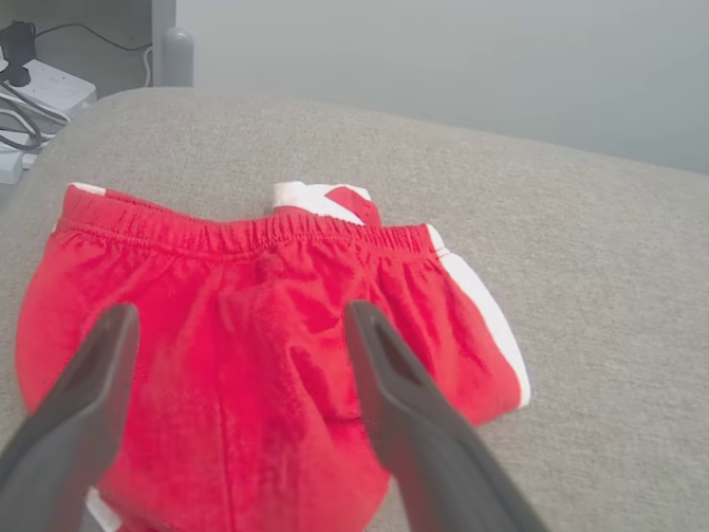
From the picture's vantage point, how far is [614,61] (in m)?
0.655

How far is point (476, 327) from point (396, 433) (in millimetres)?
147

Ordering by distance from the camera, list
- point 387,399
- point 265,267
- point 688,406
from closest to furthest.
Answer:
point 387,399, point 265,267, point 688,406

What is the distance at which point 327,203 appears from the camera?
9.69 inches

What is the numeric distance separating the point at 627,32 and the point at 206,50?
1.558 ft

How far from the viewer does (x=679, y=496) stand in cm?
22.6

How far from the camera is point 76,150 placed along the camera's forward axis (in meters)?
0.299

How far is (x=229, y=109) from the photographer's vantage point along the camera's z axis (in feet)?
1.144

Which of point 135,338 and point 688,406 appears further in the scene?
point 688,406

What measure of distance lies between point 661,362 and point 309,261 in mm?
181

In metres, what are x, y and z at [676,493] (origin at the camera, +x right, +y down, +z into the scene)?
(0.126, 0.090, 0.227)

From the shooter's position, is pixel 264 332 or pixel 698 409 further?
pixel 698 409

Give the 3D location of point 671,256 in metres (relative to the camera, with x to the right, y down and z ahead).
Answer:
(0.174, -0.005, 0.327)

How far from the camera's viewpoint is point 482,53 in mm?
645

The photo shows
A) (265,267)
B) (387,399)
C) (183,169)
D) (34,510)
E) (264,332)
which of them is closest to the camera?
(34,510)

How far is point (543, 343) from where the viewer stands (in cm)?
25.9

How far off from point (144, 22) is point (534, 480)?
116.3cm

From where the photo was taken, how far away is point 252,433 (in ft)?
0.454

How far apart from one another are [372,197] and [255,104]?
0.120m

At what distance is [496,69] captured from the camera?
660 mm

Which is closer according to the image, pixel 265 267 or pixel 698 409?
pixel 265 267

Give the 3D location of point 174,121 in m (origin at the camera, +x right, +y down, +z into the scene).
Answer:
(-0.117, -0.095, 0.328)
